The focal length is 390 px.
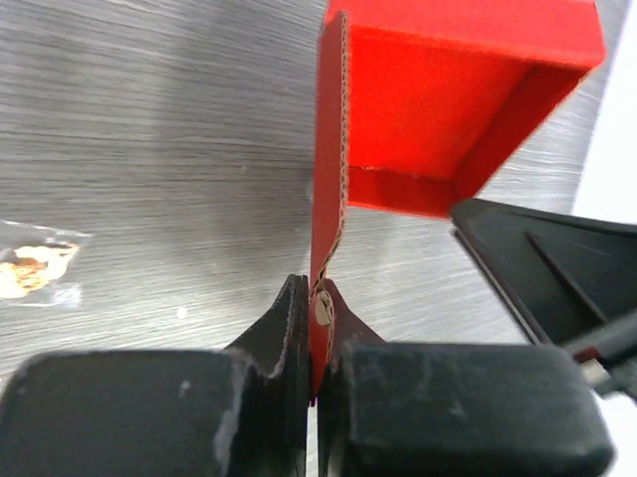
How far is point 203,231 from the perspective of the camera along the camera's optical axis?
0.203 meters

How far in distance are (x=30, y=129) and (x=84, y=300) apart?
76 millimetres

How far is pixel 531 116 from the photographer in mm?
147

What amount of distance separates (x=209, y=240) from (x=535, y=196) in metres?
0.374

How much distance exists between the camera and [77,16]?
149 mm

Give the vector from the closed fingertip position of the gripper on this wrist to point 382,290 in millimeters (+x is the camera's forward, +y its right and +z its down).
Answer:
(157, 53, 21)

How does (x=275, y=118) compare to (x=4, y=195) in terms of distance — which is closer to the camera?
(x=4, y=195)

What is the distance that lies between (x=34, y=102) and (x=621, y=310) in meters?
0.244

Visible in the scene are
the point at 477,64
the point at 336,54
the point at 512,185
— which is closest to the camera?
the point at 336,54

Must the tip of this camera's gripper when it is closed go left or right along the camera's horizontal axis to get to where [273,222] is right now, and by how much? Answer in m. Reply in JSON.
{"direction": "left", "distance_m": 0.024}

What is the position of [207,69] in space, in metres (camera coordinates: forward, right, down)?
(0.183, -0.053, -0.081)

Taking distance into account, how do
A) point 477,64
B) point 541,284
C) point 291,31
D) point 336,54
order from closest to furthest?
point 336,54, point 477,64, point 541,284, point 291,31

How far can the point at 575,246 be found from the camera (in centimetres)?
16.7

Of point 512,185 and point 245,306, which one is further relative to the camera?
point 512,185

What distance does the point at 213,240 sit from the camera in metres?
0.208

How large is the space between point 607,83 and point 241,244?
50.5 cm

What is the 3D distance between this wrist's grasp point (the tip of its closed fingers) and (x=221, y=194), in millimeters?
84

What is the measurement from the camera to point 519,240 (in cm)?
17.6

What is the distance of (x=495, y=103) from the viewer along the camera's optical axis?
0.537 feet

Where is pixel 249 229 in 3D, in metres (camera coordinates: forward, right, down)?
(0.220, -0.039, -0.006)

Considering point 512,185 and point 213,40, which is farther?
point 512,185

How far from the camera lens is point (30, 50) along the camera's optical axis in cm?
14.3

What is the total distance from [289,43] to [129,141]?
97 millimetres

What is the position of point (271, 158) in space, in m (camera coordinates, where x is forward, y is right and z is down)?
(0.216, -0.027, -0.045)

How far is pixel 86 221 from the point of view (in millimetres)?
168

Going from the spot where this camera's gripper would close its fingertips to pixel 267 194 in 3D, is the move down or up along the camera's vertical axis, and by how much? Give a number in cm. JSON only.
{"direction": "up", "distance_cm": 4.4}

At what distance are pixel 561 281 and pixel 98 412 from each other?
0.593 feet
